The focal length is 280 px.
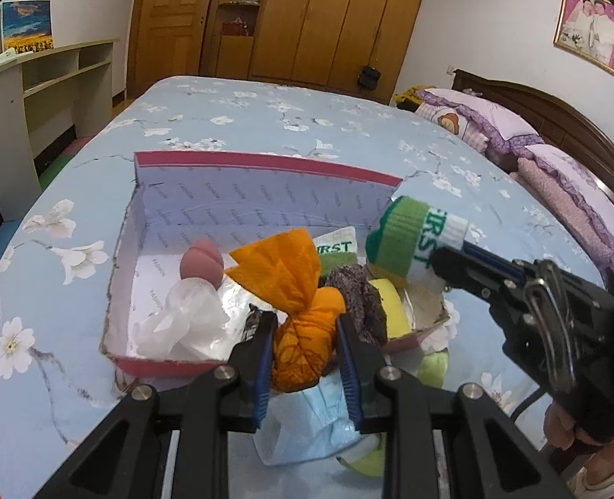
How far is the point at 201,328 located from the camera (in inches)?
6.98

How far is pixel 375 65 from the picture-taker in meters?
2.446

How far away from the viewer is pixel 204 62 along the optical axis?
2.399m

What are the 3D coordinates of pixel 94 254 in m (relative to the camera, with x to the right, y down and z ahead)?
(-0.214, 0.005, 0.216)

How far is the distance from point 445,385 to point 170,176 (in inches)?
13.06

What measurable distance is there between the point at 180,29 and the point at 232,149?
3005 mm

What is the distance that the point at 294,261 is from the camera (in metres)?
0.106

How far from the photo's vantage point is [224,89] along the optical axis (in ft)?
2.867

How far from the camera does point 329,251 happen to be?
251 mm

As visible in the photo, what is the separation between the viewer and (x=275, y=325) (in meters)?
0.112

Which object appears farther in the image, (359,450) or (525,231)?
(525,231)

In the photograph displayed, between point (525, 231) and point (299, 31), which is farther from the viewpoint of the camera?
point (299, 31)

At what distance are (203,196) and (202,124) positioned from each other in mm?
373

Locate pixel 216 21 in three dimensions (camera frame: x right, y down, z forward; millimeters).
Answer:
(-972, -2483, 2087)

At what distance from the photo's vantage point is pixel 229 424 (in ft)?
0.214

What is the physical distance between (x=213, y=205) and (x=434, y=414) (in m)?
0.262

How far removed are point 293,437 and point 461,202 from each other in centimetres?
61.1

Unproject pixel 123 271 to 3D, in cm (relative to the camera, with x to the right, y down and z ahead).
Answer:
(-14.8, 1.8, 18.6)

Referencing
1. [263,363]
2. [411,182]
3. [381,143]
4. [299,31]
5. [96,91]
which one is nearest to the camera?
[263,363]

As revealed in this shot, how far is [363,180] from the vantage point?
0.282 metres

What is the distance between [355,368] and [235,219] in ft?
0.787

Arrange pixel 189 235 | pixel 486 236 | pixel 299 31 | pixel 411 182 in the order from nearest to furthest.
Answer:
pixel 189 235 < pixel 486 236 < pixel 411 182 < pixel 299 31
